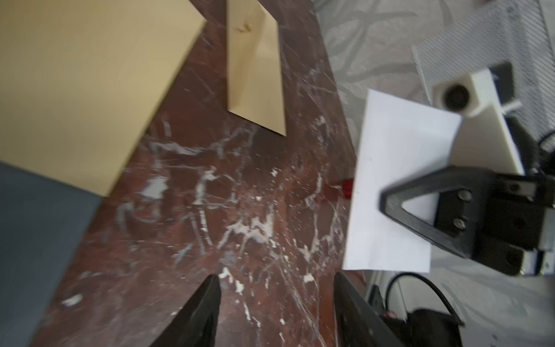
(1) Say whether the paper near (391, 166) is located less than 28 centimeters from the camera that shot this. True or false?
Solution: True
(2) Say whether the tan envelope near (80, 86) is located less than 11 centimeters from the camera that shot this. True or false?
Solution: False
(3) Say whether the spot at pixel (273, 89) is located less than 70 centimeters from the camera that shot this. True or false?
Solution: True
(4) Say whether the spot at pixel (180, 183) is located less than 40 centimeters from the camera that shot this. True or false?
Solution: True
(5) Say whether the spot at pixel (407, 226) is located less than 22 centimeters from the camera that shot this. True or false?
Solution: True
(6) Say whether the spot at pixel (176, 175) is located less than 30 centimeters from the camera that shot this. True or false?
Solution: True
